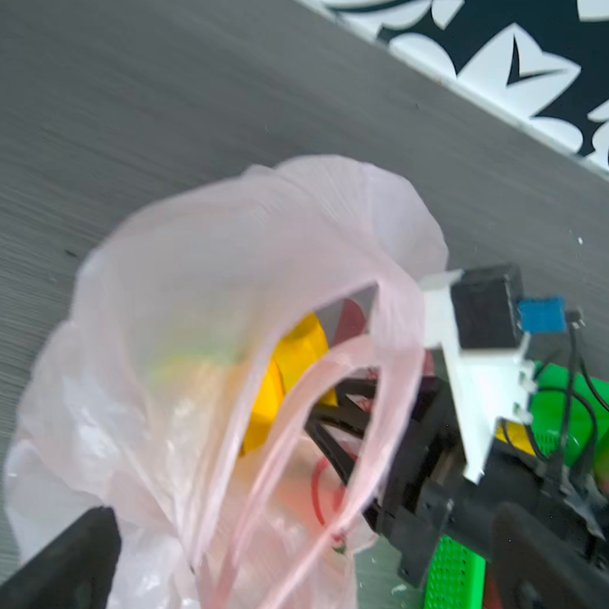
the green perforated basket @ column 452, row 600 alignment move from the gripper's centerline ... Right: 0.127 metres, down: 0.254 metres
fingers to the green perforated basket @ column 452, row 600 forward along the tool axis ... 0.121 metres
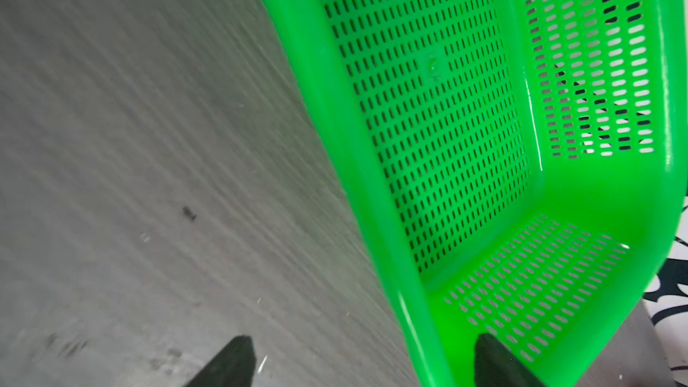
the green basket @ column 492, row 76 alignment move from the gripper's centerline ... Right: 0.120 metres, up: 0.063 metres
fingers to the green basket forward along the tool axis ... 0.201 metres
